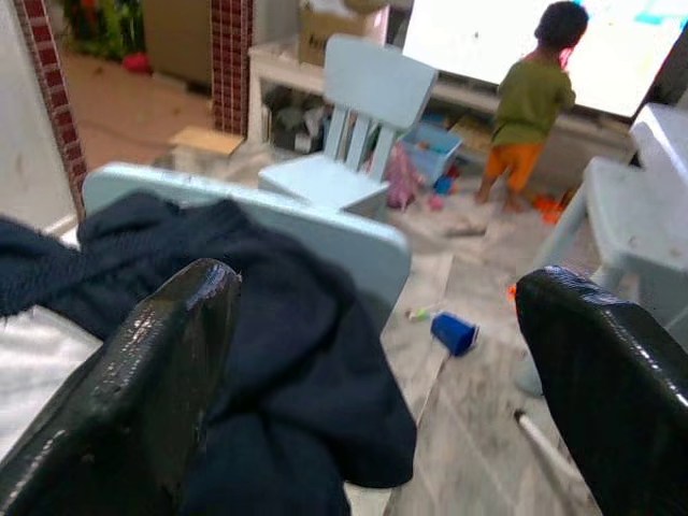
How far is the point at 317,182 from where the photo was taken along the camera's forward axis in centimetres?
122.0

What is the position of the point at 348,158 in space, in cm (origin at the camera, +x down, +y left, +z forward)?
(-28.6, -1.9, 131.7)

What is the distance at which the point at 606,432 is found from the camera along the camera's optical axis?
71mm

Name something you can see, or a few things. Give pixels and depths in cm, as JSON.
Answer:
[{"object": "navy cloth", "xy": [269, 354], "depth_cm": 26.5}]

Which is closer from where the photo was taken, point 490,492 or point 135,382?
point 135,382

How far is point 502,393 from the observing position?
1082 millimetres

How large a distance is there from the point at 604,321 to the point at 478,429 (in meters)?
1.045

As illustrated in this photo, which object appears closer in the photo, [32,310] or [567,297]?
[567,297]

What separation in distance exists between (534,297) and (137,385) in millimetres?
79

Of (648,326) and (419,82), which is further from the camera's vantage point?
(419,82)

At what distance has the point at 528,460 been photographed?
961mm

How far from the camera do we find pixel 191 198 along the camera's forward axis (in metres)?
0.447

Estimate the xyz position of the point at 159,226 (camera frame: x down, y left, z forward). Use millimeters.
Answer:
(-22, 149, 355)

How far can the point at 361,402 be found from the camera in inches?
10.73

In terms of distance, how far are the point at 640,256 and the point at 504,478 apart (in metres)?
0.536

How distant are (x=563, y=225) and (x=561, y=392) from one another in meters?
1.344

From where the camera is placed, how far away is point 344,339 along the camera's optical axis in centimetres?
30.1

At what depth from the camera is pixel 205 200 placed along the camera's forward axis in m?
0.447
